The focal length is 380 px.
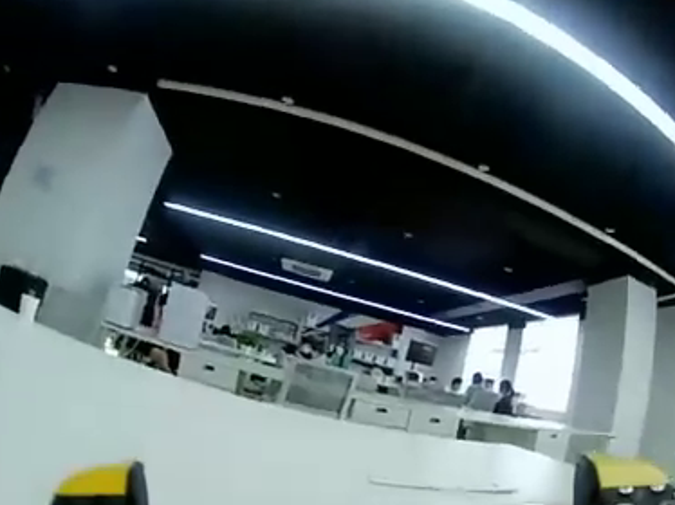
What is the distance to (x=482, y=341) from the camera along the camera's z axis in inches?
207.22

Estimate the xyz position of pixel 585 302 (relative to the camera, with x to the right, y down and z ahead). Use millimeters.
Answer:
(3648, 656, 4708)

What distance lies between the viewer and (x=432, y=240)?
14.662 ft

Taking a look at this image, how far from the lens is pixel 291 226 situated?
16.496 ft

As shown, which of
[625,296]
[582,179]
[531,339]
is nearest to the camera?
[582,179]

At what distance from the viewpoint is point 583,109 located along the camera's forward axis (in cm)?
207.2

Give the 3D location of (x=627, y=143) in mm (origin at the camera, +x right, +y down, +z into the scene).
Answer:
(2132, -883, 2149)

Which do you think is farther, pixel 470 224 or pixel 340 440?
pixel 470 224

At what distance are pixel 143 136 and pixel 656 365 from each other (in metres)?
6.638

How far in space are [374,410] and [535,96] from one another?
2.409m

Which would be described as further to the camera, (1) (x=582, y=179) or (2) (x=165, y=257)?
(2) (x=165, y=257)

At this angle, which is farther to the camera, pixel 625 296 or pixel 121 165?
pixel 625 296

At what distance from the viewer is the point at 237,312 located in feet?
16.551

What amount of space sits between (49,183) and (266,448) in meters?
3.077

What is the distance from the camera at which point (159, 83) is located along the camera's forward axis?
2828 millimetres

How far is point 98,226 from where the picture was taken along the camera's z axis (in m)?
2.619

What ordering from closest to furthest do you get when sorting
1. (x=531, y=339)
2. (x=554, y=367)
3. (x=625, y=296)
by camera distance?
1. (x=625, y=296)
2. (x=554, y=367)
3. (x=531, y=339)

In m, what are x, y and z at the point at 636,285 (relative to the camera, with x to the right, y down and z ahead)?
(3.675, 0.316, 3.619)

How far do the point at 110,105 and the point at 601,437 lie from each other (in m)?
5.855

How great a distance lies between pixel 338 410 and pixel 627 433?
11.709 ft

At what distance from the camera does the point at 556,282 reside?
14.912 feet

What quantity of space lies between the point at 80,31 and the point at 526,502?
3767 millimetres

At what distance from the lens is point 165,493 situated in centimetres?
28.2
